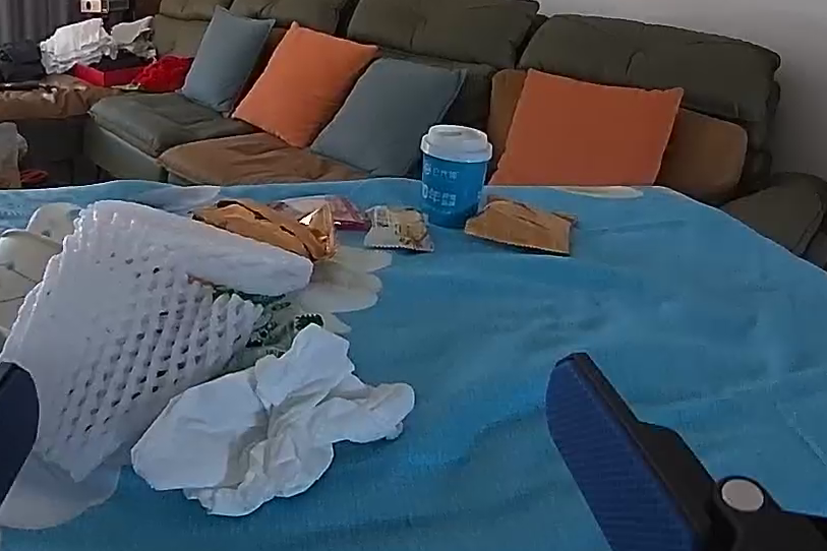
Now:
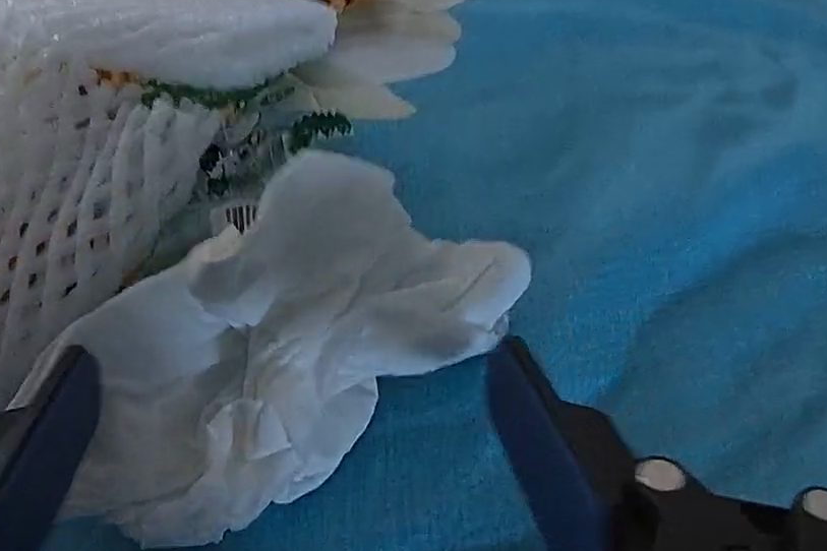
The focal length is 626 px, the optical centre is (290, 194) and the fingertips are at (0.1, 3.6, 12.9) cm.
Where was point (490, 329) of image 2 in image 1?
[396, 425]
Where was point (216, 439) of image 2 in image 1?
[255, 457]
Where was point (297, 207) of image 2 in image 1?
[303, 351]
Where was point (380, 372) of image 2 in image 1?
[337, 439]
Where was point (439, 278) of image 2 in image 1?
[368, 398]
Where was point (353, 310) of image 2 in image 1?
[325, 403]
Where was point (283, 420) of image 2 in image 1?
[293, 443]
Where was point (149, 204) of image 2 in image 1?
[227, 343]
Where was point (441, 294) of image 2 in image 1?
[369, 403]
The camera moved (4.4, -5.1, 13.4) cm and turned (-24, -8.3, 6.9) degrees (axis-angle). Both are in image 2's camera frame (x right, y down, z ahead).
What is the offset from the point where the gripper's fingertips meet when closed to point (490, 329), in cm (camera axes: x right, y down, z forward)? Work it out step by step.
In image 1: (396, 425)
Lens distortion: too large to triangulate
Depth by eye: about 13.9 cm
Right of the camera: about 4.7 cm
Down from the camera: about 3.2 cm
Offset = (right, down, depth) - fingertips = (4.7, 3.2, 13.9) - (0.1, 3.6, 12.9) = (4.6, -0.4, 1.0) cm
Between the fingers? maybe
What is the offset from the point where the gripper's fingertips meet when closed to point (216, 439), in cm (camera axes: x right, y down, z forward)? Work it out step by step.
In image 1: (255, 457)
Lens distortion: large, but it mostly cancels out here
With the camera's turn undone = (255, 457) rotated by (24, 8.3, -6.9) degrees = (360, 178)
Parallax in y = 178 - 439 = -261 px
Pixels from centre = 178 - 194 = -16 px
Depth = (focal length * move down - pixels from centre * move ahead) / parallax = (626 * (-5.1) - (-16) * 13.4) / (-261) = (-3192.6 - (-214.4)) / (-261) = -2978.2 / (-261) = 11.4 cm
Right of the camera: about -1.4 cm
Down from the camera: about 4.7 cm
Offset = (right, down, depth) - fingertips = (-1.4, 4.7, 11.4) - (0.1, 3.6, 12.9) = (-1.5, 1.1, -1.5) cm
Between the fingers? yes
